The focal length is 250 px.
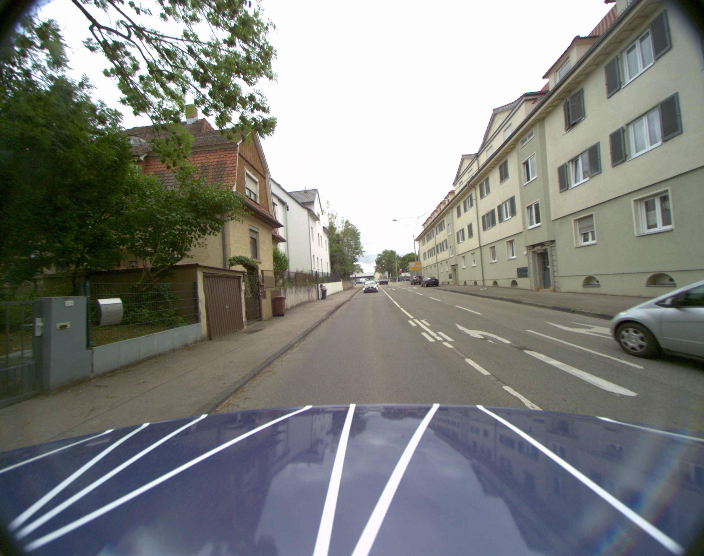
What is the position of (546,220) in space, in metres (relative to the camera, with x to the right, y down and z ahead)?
(11.03, -3.42, 14.12)

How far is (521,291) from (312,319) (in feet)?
47.8

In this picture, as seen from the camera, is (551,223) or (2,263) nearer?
(2,263)

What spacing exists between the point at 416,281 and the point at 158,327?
134 ft

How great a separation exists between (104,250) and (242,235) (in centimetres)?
609

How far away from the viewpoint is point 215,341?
280 inches

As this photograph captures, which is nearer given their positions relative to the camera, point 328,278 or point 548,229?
point 548,229

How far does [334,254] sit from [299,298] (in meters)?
23.0

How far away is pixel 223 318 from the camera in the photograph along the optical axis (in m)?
7.63

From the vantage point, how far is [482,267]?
23.5 meters

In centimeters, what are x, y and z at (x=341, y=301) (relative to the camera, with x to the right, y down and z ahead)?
(-85, 152, 1798)

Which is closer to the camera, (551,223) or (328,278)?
(551,223)

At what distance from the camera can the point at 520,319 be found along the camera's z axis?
868 centimetres

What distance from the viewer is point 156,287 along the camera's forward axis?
6.54 m

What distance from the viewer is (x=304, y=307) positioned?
14.9 meters

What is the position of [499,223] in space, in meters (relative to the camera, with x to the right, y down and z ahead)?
(11.61, -4.52, 19.61)

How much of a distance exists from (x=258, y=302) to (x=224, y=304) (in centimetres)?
268

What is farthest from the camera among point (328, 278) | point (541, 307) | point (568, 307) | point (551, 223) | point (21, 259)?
point (328, 278)

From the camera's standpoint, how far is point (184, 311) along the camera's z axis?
6502 millimetres

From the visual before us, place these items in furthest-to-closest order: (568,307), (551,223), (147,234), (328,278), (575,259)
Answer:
(328,278), (551,223), (575,259), (568,307), (147,234)

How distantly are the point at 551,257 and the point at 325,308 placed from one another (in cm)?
1331

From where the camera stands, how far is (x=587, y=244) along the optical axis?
12.1 metres

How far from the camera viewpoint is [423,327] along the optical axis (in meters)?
7.99
